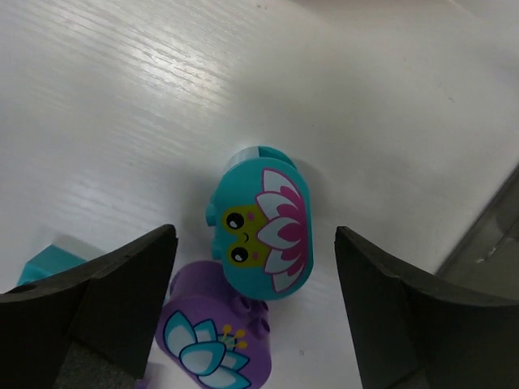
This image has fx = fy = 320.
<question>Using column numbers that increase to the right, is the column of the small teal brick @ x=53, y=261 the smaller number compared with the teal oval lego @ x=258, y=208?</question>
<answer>Yes</answer>
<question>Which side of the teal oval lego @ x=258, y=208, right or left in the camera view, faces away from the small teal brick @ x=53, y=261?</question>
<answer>Right</answer>
